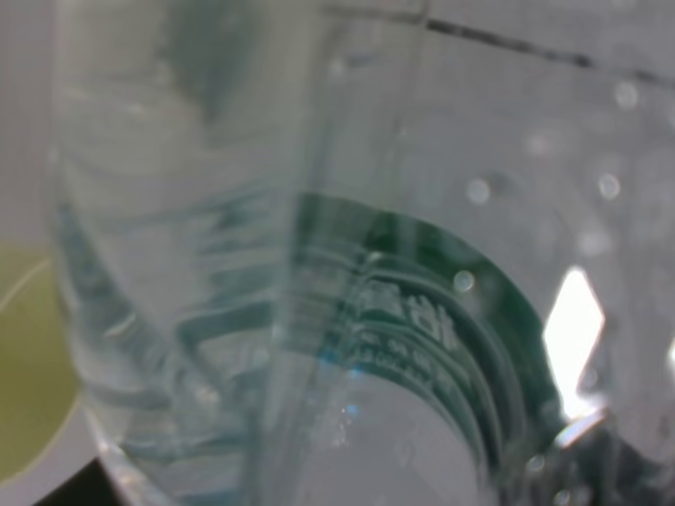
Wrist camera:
<question>How far does the surface at <24, 50> lie from the point of view of this shot (m)? A rough figure will do.</question>
<answer>0.32 meters.</answer>
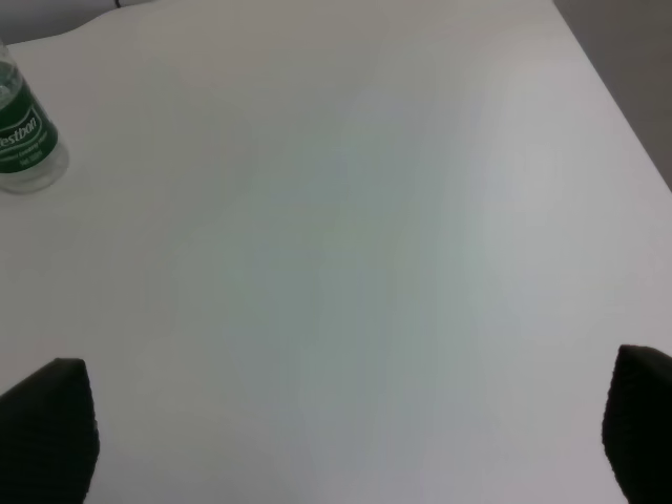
<question>How far does the surface at <528, 143> lie from the point of view of this shot (m)? A rough figure will do.</question>
<answer>0.46 meters.</answer>
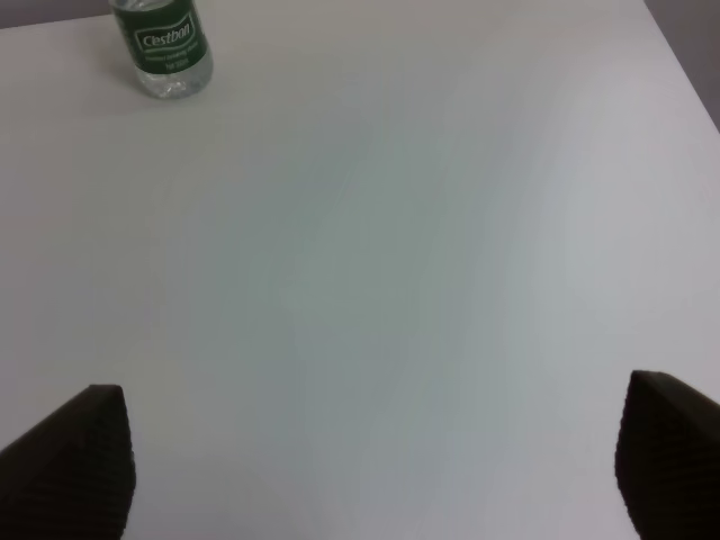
<question>How far does the bottle at <164, 48> lie from the point of view of this shot (m)? A rough figure will do.</question>
<answer>0.45 meters.</answer>
